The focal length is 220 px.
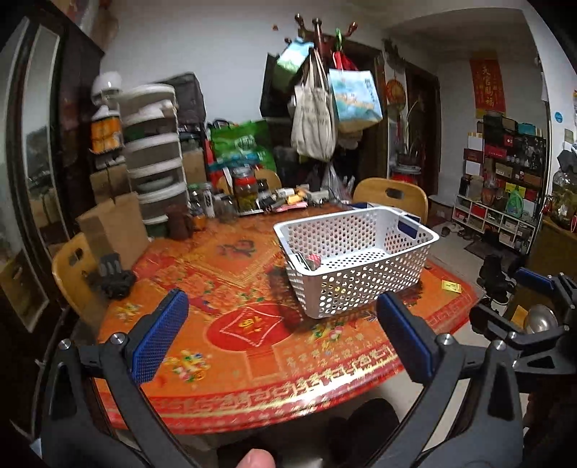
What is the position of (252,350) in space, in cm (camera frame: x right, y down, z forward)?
(-4.9, 21.2, 33.3)

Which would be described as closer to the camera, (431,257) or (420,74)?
(431,257)

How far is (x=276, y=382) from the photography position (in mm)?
273

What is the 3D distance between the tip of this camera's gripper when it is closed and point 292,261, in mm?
227

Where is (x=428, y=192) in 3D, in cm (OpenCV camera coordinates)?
(225.0, -51.2, 285.2)

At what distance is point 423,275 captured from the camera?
459mm

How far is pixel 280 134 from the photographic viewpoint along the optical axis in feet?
5.068

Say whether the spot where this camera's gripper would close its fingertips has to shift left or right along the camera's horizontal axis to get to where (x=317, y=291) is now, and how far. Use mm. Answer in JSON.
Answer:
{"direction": "right", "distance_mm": 56}

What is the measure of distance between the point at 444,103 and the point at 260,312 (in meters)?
3.656

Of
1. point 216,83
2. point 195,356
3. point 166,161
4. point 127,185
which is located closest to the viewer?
point 195,356

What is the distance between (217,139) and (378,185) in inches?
39.83

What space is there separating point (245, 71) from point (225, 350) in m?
1.828

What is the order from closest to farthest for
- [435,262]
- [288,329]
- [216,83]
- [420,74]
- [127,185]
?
[288,329] → [435,262] → [127,185] → [216,83] → [420,74]

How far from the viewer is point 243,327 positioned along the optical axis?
0.383m

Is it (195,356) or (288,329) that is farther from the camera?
(288,329)

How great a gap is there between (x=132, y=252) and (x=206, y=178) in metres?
0.753

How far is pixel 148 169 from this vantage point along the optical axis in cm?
69.2

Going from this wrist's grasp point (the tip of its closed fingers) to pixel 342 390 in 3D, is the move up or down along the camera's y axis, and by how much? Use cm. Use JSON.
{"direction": "down", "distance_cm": 20.5}

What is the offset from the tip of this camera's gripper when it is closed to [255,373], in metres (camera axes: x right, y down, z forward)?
(-0.042, 0.196, 0.159)

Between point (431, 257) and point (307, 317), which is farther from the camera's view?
point (431, 257)

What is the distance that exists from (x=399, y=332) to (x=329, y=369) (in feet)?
0.881

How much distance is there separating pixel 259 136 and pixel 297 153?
0.303m

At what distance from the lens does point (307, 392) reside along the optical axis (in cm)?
25.3

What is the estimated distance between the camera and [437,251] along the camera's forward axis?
1837 millimetres

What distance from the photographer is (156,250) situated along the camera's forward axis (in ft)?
2.240

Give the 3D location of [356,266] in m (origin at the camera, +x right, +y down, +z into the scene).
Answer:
(0.117, 0.063, 0.328)

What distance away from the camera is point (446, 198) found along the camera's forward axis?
258.8 cm
